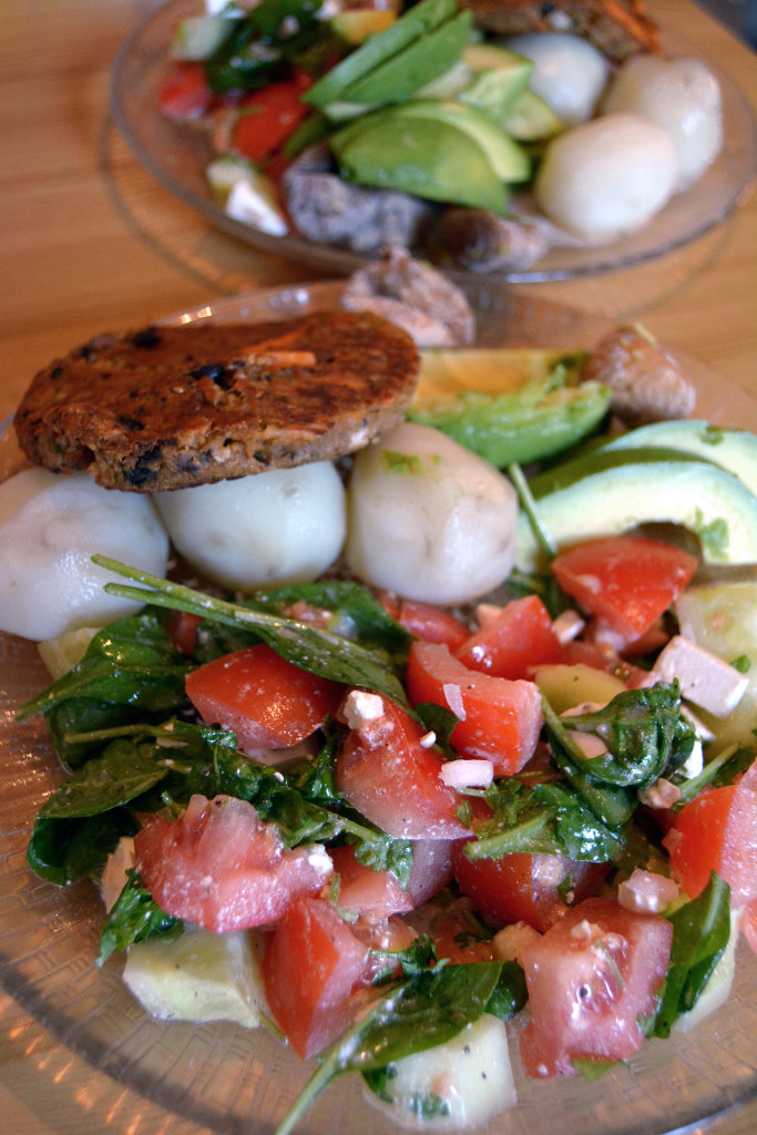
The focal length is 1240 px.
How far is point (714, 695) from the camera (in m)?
0.286
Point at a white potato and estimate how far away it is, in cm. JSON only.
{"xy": [261, 524], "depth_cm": 30.6}
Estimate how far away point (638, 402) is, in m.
0.352
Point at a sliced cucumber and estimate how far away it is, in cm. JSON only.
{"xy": [197, 977], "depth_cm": 23.6}
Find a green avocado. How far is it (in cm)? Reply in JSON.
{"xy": [520, 417], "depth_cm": 34.1}
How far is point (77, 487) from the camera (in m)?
0.295
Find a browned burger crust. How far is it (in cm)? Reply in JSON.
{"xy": [220, 399], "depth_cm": 28.2}
